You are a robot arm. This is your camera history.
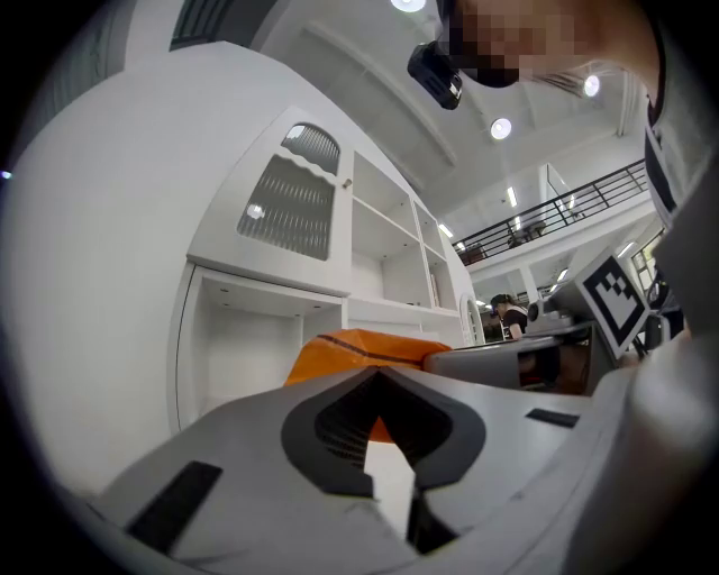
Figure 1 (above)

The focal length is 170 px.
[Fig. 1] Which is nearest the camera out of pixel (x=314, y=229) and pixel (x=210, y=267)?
Pixel (x=210, y=267)

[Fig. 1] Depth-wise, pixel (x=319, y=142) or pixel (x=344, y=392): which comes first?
Pixel (x=344, y=392)

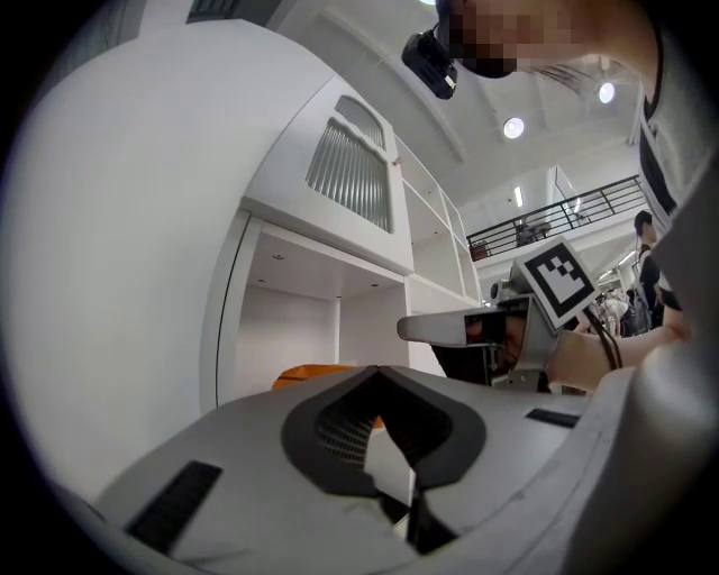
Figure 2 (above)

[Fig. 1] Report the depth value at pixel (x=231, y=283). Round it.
Approx. 9 inches

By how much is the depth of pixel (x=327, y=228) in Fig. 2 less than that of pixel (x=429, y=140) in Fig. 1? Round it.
91 inches

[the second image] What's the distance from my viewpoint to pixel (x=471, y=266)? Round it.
Approx. 33 inches

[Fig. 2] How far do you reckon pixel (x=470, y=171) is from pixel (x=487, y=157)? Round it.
Approx. 18 inches

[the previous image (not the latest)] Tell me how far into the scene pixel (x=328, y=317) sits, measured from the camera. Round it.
Approx. 15 inches

